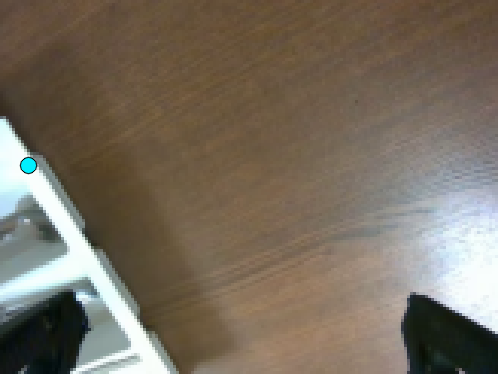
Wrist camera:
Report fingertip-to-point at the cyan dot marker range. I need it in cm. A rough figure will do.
27 cm
